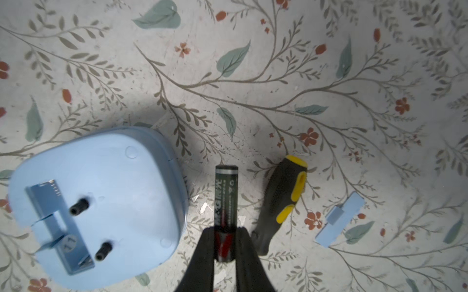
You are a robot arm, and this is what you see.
I'm about to grab the dark battery @ (226, 197). How wide is it?
1.3 cm
how far between the dark battery @ (226, 197) and the black-and-yellow screwdriver @ (281, 202)
[A] 3.4 cm
[B] 5.6 cm
[B] 5.6 cm
Along the viewing direction, how far away is the dark battery @ (226, 197)?
[A] 4.3 cm
[B] 9.2 cm
[B] 9.2 cm
